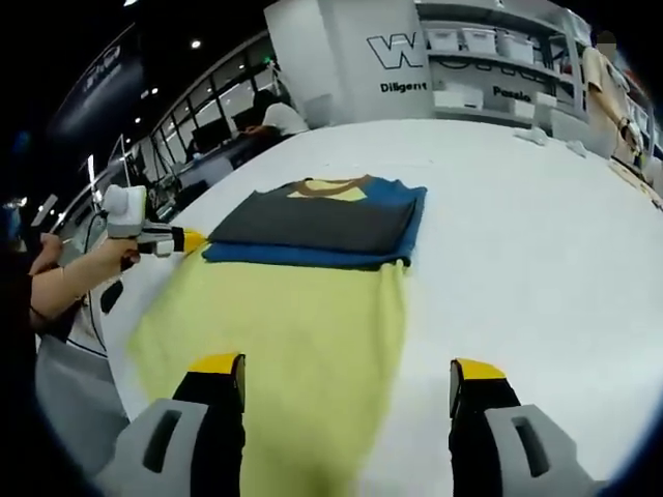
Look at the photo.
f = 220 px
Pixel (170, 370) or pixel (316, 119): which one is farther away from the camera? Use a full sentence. Comparing how far pixel (170, 370) and pixel (316, 119) are from the camera, the farther is pixel (316, 119).
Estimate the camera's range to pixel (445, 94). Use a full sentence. Pixel (445, 94) is at a depth of 4.3 feet.
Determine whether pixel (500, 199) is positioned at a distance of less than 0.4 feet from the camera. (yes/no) no
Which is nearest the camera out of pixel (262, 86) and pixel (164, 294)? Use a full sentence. Of the two, pixel (262, 86) and pixel (164, 294), the one nearest the camera is pixel (164, 294).
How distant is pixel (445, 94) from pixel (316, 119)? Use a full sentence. The distance separating pixel (316, 119) and pixel (445, 94) is roughly 4.3 feet.
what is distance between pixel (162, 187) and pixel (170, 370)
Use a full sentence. Measured in 3D, the distance from pixel (162, 187) to pixel (170, 370) is 16.3 feet.
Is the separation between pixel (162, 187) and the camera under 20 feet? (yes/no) yes
